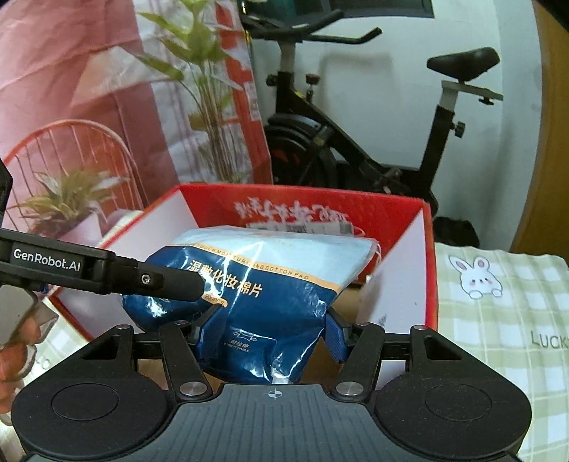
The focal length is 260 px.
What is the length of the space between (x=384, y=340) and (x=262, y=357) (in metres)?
0.067

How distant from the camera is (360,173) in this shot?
0.917 m

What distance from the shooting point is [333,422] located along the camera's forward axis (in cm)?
4.5

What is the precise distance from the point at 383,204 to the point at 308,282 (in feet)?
0.458

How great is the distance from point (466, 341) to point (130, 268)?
1.017 ft

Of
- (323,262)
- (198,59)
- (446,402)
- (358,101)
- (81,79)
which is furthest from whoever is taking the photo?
(358,101)

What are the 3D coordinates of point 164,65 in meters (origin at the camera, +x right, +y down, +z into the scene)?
(-0.293, -0.494, 0.545)

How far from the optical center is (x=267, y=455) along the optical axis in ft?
0.123

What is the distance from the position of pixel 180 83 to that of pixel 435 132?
2.524 ft

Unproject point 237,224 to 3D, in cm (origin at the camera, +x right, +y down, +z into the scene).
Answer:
(-4.5, -3.0, 32.9)

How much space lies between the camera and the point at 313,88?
2.715 feet

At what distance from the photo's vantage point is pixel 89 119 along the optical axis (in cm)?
44.8

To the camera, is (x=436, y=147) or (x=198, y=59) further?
(x=436, y=147)

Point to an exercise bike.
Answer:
(356,142)

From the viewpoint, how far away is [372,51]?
808 millimetres

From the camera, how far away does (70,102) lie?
39.1 centimetres

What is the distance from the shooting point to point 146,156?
0.611 meters

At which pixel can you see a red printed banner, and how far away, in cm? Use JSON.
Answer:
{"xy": [89, 107], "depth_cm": 43.5}

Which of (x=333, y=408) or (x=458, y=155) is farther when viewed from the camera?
(x=458, y=155)
